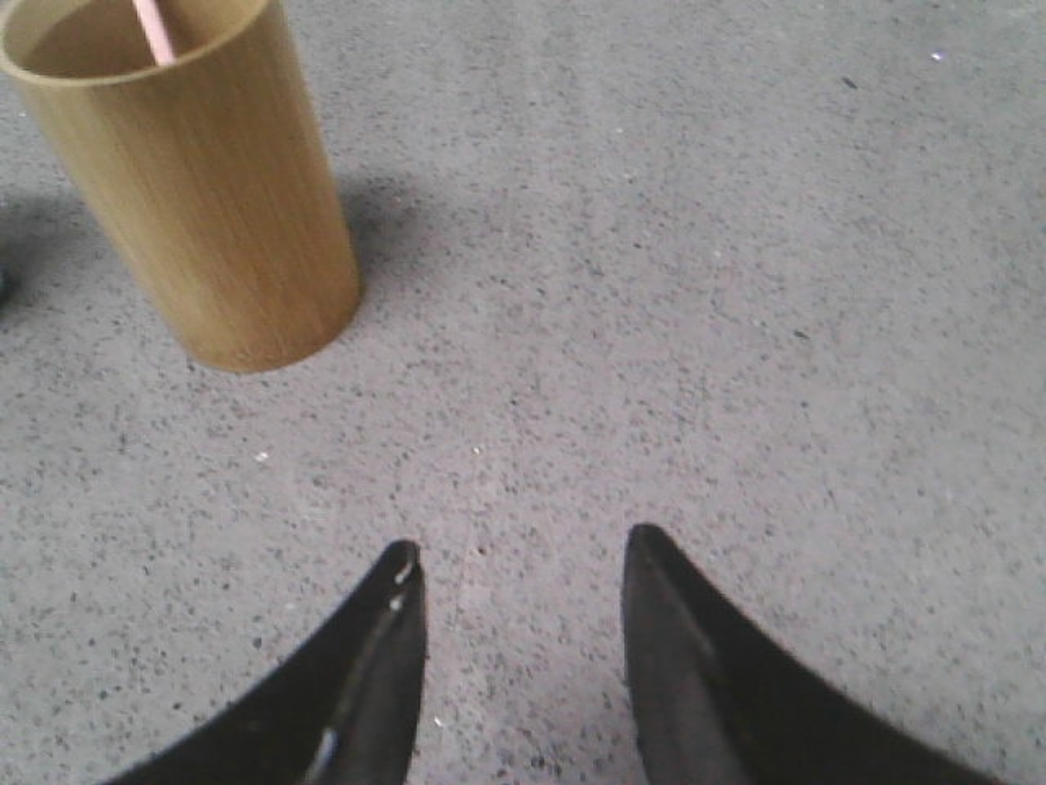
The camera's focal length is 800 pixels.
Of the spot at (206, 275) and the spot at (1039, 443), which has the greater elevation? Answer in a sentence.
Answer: The spot at (206, 275) is higher.
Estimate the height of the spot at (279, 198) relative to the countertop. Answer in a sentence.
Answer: Its height is 0.08m.
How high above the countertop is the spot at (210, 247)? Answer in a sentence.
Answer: Its height is 0.07m.
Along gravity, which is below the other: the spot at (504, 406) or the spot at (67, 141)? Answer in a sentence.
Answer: The spot at (504, 406) is lower.
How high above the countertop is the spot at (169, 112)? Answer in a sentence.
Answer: Its height is 0.12m.
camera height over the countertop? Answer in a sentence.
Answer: The camera is at 0.25m.
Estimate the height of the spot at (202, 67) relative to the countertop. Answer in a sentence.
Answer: Its height is 0.13m.
